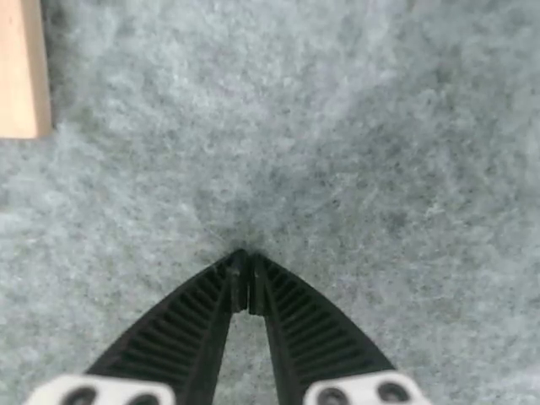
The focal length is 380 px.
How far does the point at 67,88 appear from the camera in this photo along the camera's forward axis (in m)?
0.104

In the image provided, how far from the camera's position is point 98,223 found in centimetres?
11.4

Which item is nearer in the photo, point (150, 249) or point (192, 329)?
point (192, 329)

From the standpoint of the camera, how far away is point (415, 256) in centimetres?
11.9

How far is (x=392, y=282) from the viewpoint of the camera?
0.122 metres

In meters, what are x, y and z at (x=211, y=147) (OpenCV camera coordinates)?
(-0.016, -0.015, 0.109)

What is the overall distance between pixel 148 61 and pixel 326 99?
0.161ft

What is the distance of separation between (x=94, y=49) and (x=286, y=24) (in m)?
0.051

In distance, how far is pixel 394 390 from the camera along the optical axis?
0.077 metres

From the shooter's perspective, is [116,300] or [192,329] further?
[116,300]

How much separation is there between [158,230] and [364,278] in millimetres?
66

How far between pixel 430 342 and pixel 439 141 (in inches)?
2.66

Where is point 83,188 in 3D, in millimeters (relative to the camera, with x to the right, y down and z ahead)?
(-53, -3, 111)

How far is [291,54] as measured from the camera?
0.338 ft

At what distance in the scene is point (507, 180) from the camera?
11.2 centimetres

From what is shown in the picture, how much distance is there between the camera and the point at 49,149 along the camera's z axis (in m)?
0.108

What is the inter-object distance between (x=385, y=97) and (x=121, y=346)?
0.091 meters

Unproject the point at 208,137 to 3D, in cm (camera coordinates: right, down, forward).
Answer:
(-1.6, -1.7, 10.9)

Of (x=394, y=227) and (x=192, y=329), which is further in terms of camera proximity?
(x=394, y=227)

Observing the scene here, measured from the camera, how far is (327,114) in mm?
107
